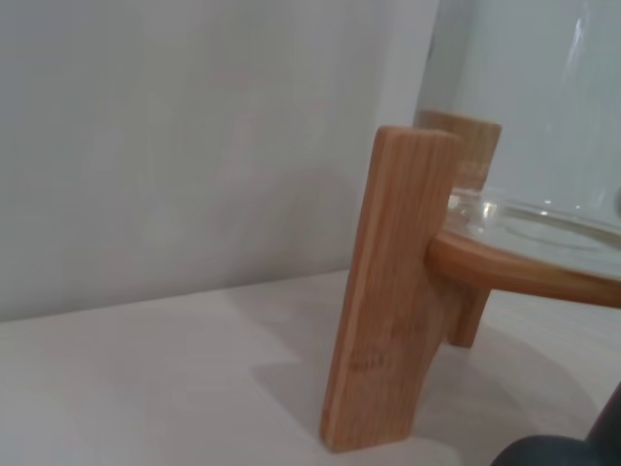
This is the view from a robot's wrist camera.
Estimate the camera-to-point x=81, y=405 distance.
270 millimetres
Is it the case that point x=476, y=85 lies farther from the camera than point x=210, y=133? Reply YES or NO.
NO
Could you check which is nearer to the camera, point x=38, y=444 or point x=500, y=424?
Point x=38, y=444
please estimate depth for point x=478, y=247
234 millimetres
